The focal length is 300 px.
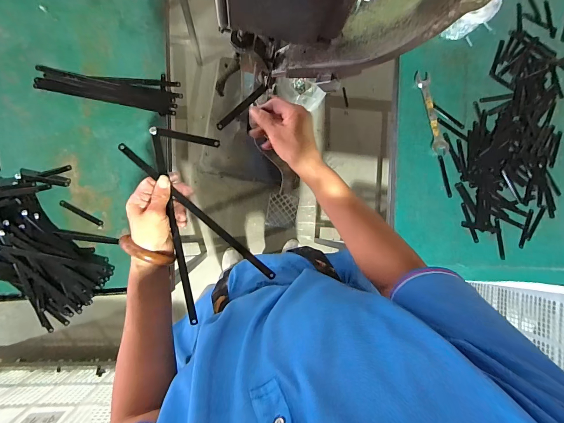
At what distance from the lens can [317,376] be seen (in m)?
0.264

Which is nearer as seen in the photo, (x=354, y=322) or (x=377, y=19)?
(x=377, y=19)

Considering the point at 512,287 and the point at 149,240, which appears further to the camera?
the point at 512,287

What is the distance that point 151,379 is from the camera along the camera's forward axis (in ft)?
1.335

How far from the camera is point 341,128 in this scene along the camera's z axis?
159.8 centimetres

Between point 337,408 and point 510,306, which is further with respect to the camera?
point 510,306

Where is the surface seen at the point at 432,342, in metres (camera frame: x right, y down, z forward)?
(0.126, 0.109, 0.254)

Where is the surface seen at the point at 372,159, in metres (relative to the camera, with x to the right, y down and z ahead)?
(0.487, -0.280, 1.624)

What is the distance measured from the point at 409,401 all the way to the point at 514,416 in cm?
6.5

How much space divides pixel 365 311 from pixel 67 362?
1.611m

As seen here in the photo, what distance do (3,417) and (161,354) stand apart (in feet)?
3.383

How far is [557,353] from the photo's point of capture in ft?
3.631

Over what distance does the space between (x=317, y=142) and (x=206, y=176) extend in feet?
1.969

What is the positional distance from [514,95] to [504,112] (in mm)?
55

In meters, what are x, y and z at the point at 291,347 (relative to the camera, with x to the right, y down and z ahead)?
(0.010, 0.136, 0.303)

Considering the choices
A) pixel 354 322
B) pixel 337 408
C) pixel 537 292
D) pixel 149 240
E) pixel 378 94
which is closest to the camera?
pixel 337 408

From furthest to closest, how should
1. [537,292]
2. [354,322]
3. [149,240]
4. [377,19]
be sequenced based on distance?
[537,292] > [149,240] > [354,322] > [377,19]

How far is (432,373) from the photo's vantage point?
0.237 metres

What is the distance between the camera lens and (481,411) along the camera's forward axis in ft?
0.677

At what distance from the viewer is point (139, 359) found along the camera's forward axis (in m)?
0.412

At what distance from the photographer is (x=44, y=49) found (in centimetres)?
69.6

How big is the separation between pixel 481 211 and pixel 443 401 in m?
0.664

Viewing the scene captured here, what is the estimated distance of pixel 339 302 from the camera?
13.71 inches
